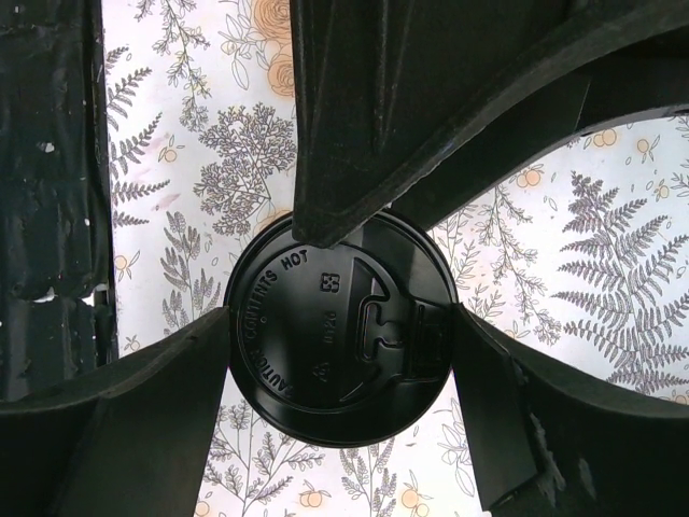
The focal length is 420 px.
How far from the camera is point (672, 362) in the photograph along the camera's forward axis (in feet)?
0.91

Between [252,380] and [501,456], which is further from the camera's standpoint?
[252,380]

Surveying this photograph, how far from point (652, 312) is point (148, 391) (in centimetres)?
31.1

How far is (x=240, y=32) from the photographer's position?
0.27 meters

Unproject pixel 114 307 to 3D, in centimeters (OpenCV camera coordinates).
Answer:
(-14.3, 2.8, 26.1)

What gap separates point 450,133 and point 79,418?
0.09 meters

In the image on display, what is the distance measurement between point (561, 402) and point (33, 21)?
0.35 meters

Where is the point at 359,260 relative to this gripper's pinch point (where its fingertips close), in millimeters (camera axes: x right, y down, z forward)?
(6, -20, -7)

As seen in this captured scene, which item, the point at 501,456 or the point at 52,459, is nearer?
the point at 52,459

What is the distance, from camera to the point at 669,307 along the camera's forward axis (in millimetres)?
278

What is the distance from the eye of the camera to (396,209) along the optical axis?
0.591 ft

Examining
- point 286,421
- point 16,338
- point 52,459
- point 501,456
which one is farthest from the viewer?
point 16,338

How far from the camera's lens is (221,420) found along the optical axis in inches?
10.29

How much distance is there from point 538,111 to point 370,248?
79 mm

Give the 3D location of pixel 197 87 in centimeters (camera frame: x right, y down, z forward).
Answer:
(-9.3, -11.1, 26.6)

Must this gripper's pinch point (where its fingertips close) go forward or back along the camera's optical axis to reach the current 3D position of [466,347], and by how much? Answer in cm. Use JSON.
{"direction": "back", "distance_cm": 2.2}

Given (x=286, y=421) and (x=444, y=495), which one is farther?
(x=444, y=495)

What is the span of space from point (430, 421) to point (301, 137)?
21.6cm

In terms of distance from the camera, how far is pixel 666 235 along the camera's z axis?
11.00 inches

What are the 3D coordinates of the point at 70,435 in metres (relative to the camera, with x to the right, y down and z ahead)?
(-0.040, 0.025, 0.060)

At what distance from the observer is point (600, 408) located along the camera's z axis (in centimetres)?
6.3

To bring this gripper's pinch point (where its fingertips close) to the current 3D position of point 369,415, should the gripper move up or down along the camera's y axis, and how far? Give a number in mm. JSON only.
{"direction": "down", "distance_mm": 33}

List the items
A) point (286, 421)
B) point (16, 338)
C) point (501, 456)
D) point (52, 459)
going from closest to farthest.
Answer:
point (52, 459)
point (501, 456)
point (286, 421)
point (16, 338)

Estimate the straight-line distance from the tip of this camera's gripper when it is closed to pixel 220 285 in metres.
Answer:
0.14

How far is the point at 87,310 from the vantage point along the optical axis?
0.856 ft

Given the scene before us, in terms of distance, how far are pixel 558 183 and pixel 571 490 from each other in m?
0.25

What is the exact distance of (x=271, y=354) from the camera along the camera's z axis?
14.4 cm
